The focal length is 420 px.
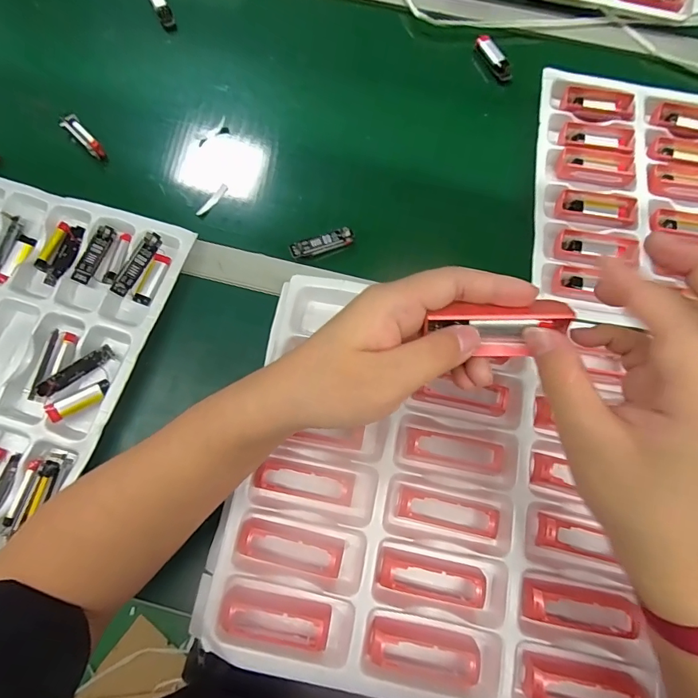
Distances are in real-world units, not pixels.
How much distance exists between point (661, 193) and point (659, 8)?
0.968 ft

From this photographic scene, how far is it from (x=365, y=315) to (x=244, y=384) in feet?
0.280

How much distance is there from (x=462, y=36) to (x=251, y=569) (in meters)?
0.672

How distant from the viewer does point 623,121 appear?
0.501 metres

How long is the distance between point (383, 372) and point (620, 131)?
19.19 inches

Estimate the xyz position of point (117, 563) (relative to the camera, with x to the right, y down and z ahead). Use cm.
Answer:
(-15.0, 13.9, 27.5)

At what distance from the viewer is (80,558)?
10.35 inches

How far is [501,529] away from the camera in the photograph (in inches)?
13.66

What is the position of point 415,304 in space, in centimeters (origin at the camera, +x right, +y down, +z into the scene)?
(3.5, -2.4, 22.7)

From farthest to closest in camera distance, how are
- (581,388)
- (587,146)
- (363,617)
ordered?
(587,146), (363,617), (581,388)

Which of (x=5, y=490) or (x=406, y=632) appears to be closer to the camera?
(x=406, y=632)

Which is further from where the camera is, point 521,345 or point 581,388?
point 521,345

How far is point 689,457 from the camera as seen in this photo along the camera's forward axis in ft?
0.598

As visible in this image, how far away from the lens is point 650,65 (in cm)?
55.6

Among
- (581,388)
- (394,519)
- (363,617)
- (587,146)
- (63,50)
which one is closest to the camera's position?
(581,388)

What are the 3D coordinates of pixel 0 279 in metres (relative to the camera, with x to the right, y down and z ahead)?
(-0.354, -0.071, 0.432)

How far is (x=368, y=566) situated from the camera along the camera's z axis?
1.078ft

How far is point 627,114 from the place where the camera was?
51.0 centimetres

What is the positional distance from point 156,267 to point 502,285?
13.89 inches

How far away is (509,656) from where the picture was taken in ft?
1.022

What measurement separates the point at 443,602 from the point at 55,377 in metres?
0.386

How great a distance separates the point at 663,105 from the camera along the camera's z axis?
0.509m

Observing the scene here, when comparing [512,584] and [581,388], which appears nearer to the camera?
[581,388]
